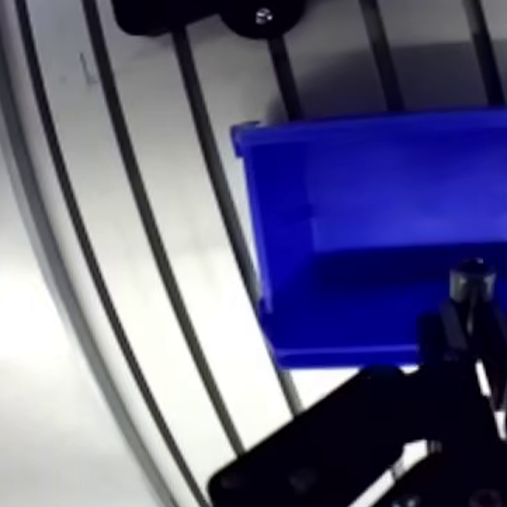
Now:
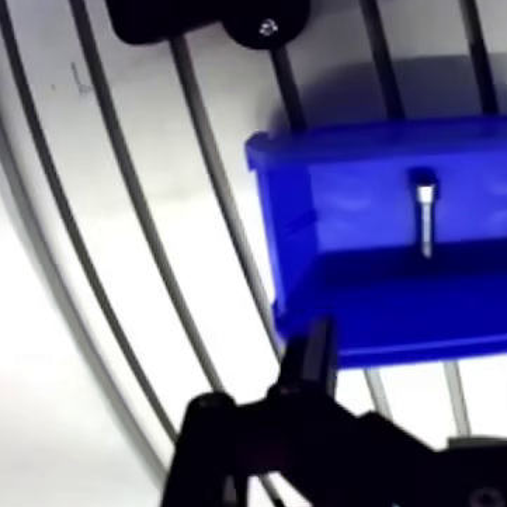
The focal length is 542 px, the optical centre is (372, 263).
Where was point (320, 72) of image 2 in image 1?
[318, 62]
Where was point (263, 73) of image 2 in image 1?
[260, 64]
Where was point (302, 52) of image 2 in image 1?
[300, 42]
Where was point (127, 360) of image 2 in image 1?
[125, 358]
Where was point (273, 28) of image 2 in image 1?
[267, 17]
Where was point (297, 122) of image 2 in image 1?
[294, 115]
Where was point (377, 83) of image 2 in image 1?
[375, 74]
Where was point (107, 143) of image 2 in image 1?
[111, 135]
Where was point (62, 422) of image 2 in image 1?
[61, 417]
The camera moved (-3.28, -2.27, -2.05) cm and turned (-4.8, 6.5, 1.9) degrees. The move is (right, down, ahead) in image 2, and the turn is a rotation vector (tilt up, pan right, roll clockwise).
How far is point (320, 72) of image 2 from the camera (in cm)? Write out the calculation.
Match in image 1: (318, 62)
Lens distortion: too large to triangulate
Depth ≈ 26.3 cm
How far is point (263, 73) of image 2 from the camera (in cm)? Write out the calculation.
Match in image 1: (260, 64)
Lens distortion: too large to triangulate
Depth ≈ 26.1 cm
